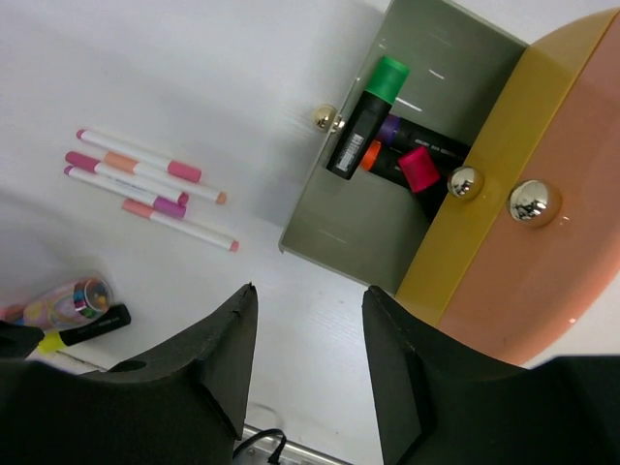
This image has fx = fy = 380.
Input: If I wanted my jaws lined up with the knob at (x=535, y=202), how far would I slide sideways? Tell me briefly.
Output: My estimate is 10.2 cm right.
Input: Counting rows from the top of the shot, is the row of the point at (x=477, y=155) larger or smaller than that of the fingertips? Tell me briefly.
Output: The row number is smaller for the point at (x=477, y=155).
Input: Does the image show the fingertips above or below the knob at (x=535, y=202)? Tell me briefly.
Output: The fingertips appear below the knob at (x=535, y=202) in the image.
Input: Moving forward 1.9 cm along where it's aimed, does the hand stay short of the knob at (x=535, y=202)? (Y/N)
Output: Y
